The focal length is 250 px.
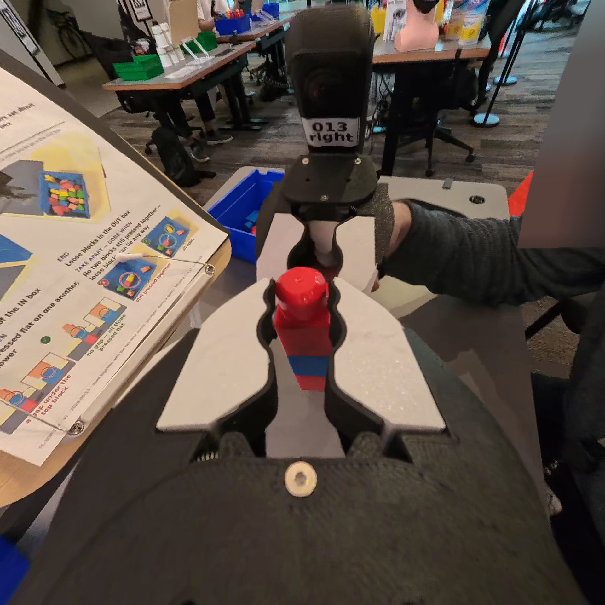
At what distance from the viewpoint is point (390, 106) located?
5.093ft

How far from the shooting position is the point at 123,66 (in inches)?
73.23

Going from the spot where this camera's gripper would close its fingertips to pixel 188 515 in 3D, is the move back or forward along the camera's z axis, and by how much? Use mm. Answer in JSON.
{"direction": "back", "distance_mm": 98}

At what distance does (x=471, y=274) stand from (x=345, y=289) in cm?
33.5

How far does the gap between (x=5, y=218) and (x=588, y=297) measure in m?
0.719

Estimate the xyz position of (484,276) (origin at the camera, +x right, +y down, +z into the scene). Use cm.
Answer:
(26.1, -3.8, 36.3)

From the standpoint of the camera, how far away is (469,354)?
1.280 ft

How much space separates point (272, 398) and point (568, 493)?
0.427 metres

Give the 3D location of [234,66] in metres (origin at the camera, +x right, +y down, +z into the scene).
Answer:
(-0.593, -2.072, 2.227)

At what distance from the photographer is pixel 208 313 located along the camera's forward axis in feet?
1.620

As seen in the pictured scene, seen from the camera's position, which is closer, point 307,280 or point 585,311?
point 307,280

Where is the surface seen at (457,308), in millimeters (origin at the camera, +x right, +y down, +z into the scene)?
(269, 11, 442)

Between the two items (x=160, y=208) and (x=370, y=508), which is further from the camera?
(x=160, y=208)

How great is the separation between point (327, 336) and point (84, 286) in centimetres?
25.4

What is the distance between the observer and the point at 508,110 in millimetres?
2521

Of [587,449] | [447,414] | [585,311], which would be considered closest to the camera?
[447,414]

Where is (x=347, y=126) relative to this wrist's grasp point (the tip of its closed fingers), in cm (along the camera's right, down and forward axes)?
(3.1, -10.8, 2.8)

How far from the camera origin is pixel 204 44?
2.242 metres

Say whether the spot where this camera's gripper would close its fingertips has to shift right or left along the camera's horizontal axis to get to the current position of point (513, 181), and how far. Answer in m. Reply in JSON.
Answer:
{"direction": "right", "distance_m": 1.508}

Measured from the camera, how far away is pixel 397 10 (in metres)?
1.360

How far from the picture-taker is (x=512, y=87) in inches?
112.07

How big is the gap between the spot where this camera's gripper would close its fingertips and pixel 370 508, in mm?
109

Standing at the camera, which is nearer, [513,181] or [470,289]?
[470,289]

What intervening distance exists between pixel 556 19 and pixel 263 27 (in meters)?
4.881

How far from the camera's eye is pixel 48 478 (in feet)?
0.687

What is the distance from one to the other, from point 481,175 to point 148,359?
2.453 meters

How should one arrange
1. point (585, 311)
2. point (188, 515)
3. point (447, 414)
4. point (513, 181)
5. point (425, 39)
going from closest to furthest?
point (188, 515), point (447, 414), point (585, 311), point (425, 39), point (513, 181)
